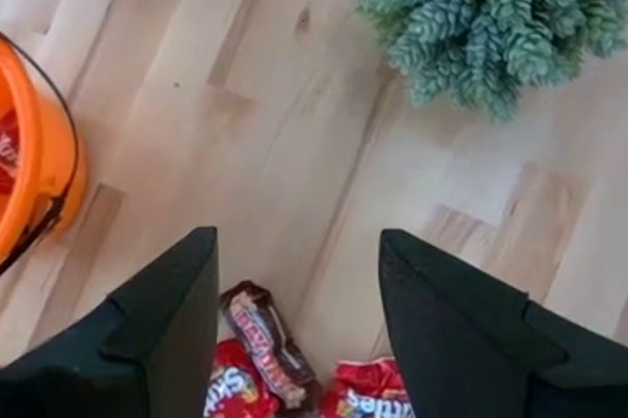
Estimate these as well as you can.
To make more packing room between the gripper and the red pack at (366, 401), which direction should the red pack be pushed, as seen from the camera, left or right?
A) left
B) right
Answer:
B)
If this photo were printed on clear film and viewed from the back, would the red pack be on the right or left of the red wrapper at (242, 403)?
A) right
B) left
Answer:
B)
